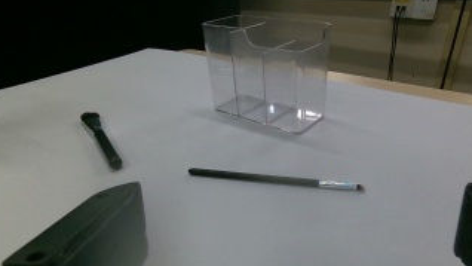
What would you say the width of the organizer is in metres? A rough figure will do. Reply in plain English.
I'd put it at 0.13 meters.
